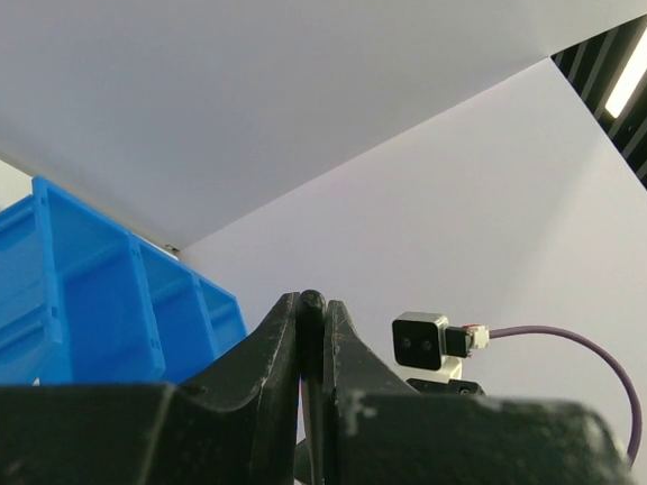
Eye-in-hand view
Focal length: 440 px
Estimate depth: the point at <453, 158>.
A: 94cm
B: 133cm
=> A
The point at <402, 23> is how far from the camera?
A: 139cm
B: 72cm
C: 38cm
=> B
60cm — is the point at <411, 238> closer than that to the camera?
A: Yes
B: No
=> B
how far away is the point at <206, 440> from the camera in this shot
=> 4cm
